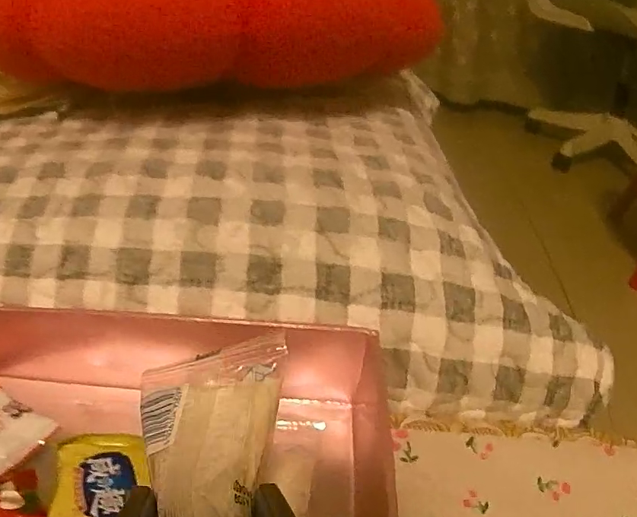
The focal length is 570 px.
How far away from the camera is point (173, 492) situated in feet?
0.41

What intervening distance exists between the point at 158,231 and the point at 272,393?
13.5 cm

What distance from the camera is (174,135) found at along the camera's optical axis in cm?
33.7

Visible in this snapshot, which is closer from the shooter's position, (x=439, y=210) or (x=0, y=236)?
(x=0, y=236)

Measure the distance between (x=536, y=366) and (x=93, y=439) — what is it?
0.20m

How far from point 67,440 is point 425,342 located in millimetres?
162

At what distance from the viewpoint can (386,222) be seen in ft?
0.92

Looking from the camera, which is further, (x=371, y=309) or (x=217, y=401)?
(x=371, y=309)

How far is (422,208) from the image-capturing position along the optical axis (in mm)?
298

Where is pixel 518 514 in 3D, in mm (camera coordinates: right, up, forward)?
(90, -103, 213)

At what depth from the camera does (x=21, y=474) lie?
7.03 inches

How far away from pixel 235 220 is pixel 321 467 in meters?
0.12

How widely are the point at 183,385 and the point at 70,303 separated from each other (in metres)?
0.12

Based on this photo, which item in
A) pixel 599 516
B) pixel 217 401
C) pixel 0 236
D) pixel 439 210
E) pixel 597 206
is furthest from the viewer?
pixel 597 206

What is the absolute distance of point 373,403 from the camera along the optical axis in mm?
222

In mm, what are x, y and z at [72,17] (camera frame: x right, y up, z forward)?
(-140, 155, 304)

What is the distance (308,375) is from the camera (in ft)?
0.82

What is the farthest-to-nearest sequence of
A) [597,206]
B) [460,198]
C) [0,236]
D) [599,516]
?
1. [597,206]
2. [460,198]
3. [0,236]
4. [599,516]

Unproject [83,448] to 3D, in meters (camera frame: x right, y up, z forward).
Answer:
(-0.091, -0.073, 0.197)

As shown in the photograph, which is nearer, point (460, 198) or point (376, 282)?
point (376, 282)

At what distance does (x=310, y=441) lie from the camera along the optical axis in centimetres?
23.8

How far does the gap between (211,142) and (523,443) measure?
0.24 meters

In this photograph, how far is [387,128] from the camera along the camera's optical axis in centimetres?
39.7
